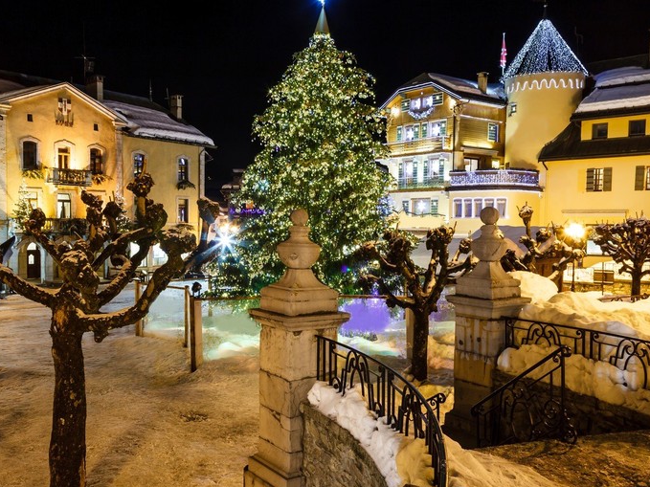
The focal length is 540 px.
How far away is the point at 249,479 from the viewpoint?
7.32m

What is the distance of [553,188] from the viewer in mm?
36703

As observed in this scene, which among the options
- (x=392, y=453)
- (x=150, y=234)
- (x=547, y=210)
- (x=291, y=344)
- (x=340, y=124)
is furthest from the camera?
(x=547, y=210)

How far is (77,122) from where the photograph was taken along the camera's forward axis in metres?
35.4

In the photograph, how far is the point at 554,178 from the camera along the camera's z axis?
36657 millimetres

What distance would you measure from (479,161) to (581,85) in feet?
28.1

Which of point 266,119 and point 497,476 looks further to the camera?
point 266,119

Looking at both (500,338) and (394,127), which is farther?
(394,127)

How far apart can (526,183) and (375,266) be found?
24.8m

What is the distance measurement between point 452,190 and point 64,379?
120 feet

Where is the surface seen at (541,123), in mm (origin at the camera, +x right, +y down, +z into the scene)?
(15849, -8802, 41303)

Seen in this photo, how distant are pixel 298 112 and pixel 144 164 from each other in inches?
1014

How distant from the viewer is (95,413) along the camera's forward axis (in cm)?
1136

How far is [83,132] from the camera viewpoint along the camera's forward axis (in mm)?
35761

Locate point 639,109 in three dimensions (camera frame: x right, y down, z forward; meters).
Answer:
(18.62, -7.94, 33.75)

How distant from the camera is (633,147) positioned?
110ft

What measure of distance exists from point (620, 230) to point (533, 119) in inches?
941

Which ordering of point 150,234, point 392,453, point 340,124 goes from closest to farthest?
point 392,453, point 150,234, point 340,124

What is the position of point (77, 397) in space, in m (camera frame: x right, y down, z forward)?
(-3.55, 2.21, 7.44)

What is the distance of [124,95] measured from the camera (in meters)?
42.6

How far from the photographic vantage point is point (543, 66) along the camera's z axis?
41141 mm

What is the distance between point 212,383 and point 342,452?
8174 mm

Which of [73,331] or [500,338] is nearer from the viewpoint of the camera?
[73,331]
